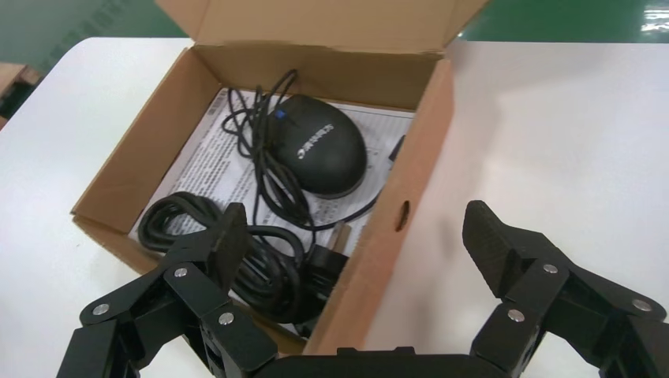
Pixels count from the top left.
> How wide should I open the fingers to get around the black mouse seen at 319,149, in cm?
That'd be about 5.0 cm.
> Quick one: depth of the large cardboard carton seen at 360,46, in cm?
The depth is 21.1 cm.
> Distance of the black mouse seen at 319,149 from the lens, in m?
It's 0.207 m away.
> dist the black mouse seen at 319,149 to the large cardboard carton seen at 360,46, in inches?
Estimated: 2.7 in.
